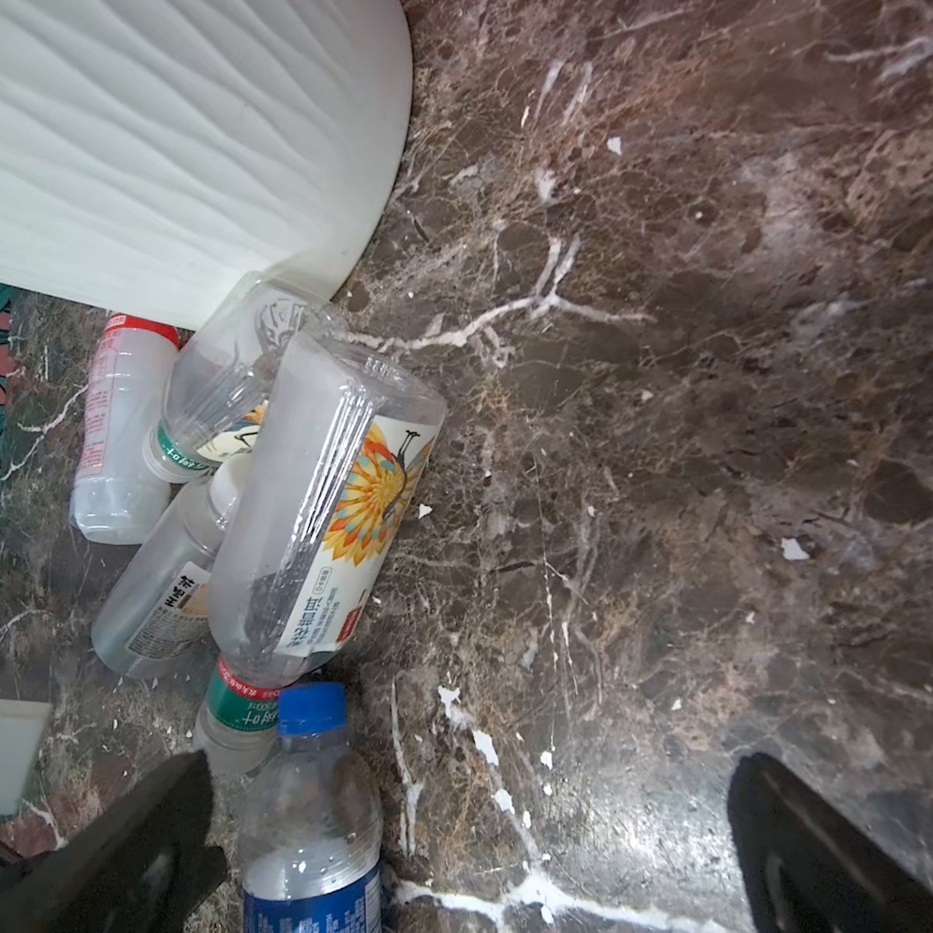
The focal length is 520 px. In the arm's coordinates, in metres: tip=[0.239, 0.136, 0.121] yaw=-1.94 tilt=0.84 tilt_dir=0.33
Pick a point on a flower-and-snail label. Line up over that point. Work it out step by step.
Flower-and-snail label: pixel (369, 506)
Spot straight below the gripper: (654, 672)
Offset right in the image ≈ -0.098 m
Offset up in the image ≈ 0.056 m
Image right, in the arm's axes = (cos(yaw), sin(yaw)) = (cos(-1.94), sin(-1.94)) = (-0.361, -0.933)
Image up, in the arm's axes = (-sin(yaw), cos(yaw)) = (0.933, -0.361)
Move = offset right × image right + offset up × image up = -0.098 × (-0.361, -0.933) + 0.056 × (0.933, -0.361) = (0.088, 0.071) m
New position = tip + move = (0.239, 0.136) + (0.088, 0.071) = (0.327, 0.207) m
Length of the move = √(0.088² + 0.071²) = 0.113 m
Already lined up (within 0.02 m)? 0.113 ≥ 0.02, so no
